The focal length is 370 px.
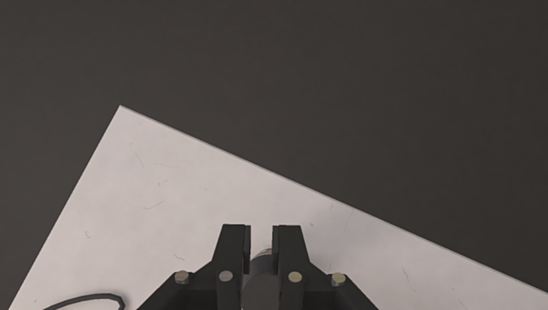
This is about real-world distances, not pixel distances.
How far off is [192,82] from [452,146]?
79.4cm

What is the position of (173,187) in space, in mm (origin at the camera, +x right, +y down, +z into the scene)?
(-102, 33, 370)

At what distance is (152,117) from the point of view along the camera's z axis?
1104 millimetres

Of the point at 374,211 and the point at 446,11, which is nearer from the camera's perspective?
the point at 374,211

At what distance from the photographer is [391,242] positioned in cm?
35.3

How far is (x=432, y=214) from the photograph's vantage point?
3.353 feet

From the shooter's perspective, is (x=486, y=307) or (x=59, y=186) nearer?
(x=486, y=307)

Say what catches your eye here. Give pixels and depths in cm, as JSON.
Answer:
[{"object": "bottle", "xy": [260, 284], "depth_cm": 22.7}]

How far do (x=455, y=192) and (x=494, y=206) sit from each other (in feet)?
0.368

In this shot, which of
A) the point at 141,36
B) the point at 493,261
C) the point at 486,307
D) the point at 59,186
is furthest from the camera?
the point at 141,36

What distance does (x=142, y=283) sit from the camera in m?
0.353

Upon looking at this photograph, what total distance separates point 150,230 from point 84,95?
0.927 meters

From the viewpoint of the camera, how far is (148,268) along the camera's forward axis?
0.356 meters

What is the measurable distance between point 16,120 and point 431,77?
126.7 cm

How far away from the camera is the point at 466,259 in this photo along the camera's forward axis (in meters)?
0.348

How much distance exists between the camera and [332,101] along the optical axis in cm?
109.5

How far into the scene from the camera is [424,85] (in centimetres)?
109.5

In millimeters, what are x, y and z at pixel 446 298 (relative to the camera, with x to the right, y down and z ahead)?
(162, 135, 342)
